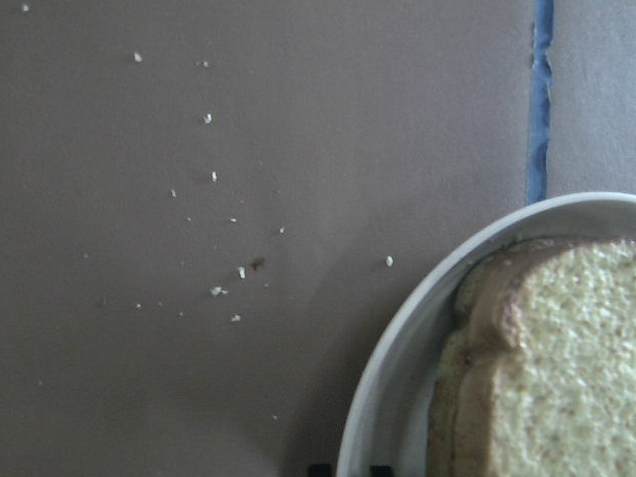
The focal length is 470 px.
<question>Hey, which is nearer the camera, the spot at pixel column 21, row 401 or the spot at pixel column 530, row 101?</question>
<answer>the spot at pixel column 21, row 401</answer>
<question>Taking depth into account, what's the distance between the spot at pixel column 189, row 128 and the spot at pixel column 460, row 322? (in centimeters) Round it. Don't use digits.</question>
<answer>eleven centimetres</answer>
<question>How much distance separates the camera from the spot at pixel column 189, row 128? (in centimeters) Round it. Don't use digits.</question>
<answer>sixteen centimetres</answer>
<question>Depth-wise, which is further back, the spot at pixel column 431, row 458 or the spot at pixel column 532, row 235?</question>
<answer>the spot at pixel column 532, row 235</answer>
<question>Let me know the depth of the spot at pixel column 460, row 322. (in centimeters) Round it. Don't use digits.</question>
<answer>sixteen centimetres</answer>
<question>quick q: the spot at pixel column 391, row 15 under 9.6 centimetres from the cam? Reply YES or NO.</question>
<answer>NO</answer>
